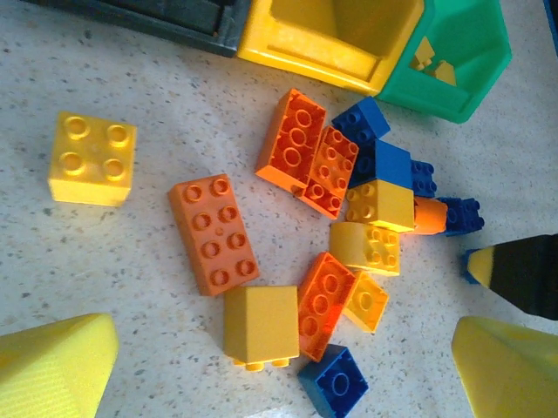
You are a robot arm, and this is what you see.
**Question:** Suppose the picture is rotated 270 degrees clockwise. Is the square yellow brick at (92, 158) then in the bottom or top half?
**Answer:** bottom

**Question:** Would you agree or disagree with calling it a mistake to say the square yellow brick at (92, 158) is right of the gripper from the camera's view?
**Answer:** agree

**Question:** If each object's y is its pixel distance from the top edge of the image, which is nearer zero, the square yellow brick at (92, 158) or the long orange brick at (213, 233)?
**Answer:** the square yellow brick

